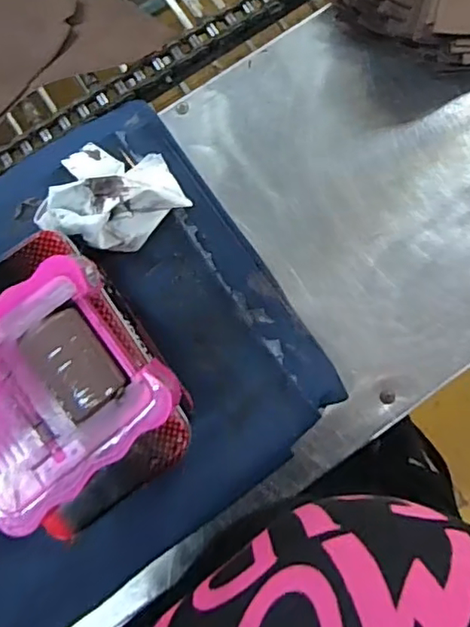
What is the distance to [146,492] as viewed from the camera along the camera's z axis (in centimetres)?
44.3

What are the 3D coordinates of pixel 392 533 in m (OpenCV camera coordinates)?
(0.069, 0.090, 0.290)

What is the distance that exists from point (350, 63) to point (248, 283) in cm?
20.0

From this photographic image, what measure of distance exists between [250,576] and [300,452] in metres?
0.15

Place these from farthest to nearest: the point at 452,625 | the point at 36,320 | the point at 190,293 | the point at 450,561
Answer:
the point at 190,293 > the point at 36,320 > the point at 450,561 > the point at 452,625

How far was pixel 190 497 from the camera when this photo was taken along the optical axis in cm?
44.7

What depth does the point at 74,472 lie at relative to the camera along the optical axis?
0.32m

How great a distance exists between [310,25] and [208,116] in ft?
0.39

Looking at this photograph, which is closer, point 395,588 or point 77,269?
point 395,588

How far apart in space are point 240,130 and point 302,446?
243mm

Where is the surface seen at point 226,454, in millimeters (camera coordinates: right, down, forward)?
(-8, 90, 443)

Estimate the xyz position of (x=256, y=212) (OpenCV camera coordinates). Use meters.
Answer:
(0.016, -0.087, 0.451)

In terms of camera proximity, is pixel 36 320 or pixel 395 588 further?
pixel 36 320

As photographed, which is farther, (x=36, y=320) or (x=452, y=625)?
(x=36, y=320)

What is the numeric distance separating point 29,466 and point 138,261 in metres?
0.17

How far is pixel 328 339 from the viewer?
1.497 feet

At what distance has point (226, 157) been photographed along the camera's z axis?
44.6cm

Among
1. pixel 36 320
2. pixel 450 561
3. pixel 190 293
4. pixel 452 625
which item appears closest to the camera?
pixel 452 625

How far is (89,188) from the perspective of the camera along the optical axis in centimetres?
39.2

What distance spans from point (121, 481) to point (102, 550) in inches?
4.93

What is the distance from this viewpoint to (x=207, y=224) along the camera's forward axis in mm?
445

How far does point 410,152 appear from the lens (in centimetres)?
44.8

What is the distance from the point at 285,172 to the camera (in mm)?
451
